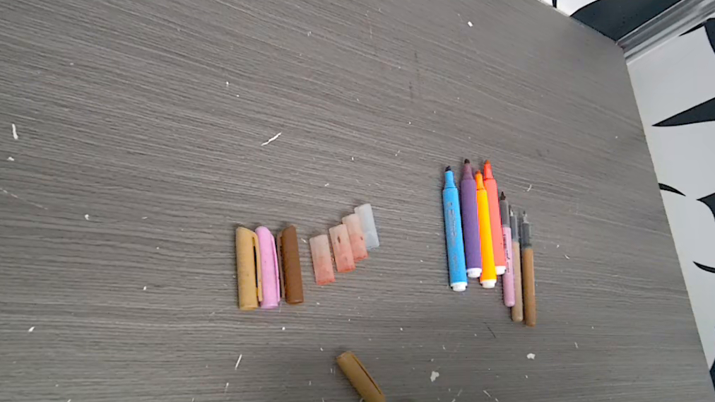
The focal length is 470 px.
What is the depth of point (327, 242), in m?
0.390
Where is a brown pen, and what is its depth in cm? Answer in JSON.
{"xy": [523, 229], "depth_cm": 53.8}
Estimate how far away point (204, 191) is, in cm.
36.2
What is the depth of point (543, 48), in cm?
68.9
